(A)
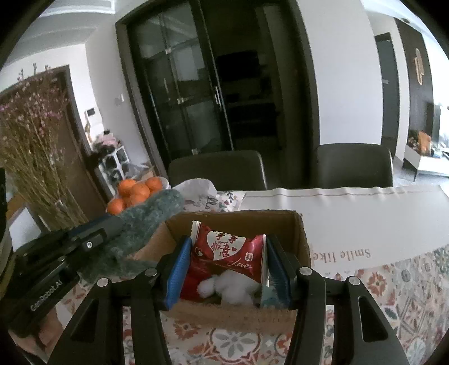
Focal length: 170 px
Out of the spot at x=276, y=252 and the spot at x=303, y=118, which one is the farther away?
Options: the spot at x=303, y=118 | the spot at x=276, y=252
the spot at x=303, y=118

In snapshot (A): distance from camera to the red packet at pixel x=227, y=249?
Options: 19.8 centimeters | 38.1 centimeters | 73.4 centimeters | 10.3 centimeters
10.3 centimeters

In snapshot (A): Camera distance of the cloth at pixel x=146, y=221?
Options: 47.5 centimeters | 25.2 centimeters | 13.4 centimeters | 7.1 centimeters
13.4 centimeters

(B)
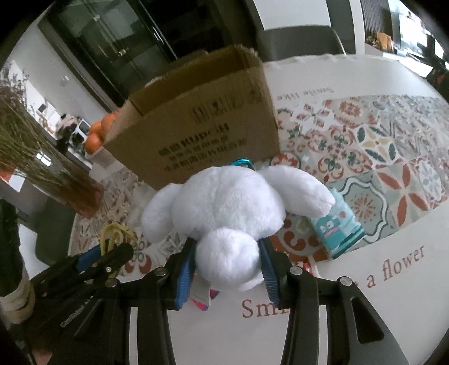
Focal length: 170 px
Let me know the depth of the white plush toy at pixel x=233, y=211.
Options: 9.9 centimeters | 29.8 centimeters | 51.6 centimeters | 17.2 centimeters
9.9 centimeters

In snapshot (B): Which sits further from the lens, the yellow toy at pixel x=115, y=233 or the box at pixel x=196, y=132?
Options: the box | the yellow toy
the box

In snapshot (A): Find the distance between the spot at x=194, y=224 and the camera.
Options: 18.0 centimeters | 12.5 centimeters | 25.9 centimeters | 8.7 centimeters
12.5 centimeters

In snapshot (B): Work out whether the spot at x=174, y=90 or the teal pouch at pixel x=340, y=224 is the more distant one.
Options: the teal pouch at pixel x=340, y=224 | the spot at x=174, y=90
the spot at x=174, y=90

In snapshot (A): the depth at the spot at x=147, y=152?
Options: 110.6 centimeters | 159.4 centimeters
159.4 centimeters

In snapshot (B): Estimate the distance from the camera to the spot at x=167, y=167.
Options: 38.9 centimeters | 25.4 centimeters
25.4 centimeters

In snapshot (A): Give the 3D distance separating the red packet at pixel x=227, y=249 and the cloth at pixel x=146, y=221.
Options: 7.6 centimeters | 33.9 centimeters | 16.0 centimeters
7.6 centimeters

